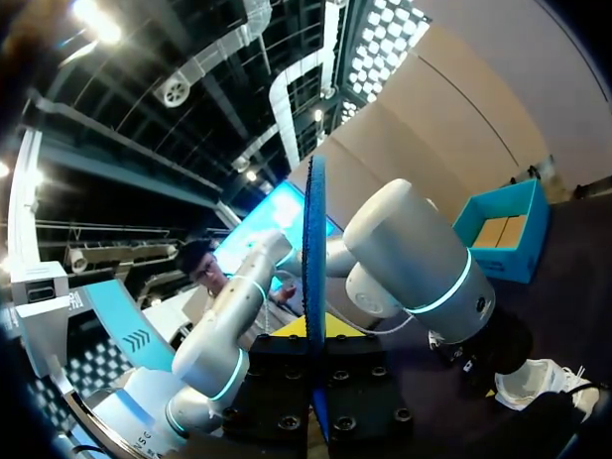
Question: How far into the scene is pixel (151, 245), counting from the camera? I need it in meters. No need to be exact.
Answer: 5.09

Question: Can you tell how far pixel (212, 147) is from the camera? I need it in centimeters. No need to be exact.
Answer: 516

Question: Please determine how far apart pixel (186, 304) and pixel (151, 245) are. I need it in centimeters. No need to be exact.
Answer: 422

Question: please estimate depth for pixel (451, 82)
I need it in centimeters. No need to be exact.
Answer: 129

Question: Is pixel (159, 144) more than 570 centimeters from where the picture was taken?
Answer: Nope.

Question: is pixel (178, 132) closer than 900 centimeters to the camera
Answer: Yep.

